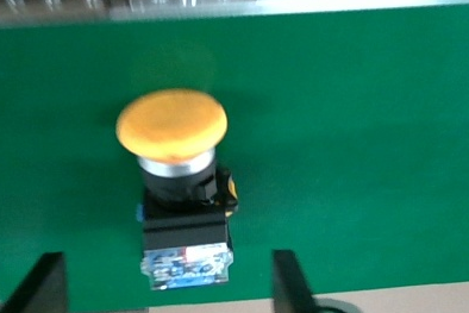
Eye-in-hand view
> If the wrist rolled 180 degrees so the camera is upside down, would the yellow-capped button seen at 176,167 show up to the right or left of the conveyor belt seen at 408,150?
right
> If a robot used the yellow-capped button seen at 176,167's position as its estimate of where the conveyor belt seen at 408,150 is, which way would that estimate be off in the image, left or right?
left
